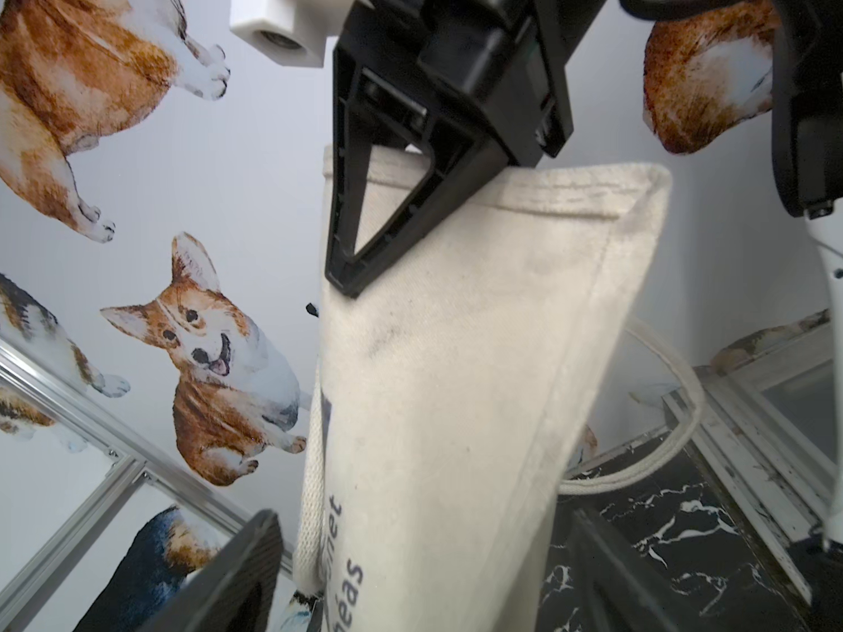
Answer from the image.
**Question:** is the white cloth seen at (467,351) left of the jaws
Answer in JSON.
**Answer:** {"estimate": false}

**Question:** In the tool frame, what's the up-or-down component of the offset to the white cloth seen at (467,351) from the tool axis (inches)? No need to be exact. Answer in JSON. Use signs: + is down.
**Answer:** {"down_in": -1}

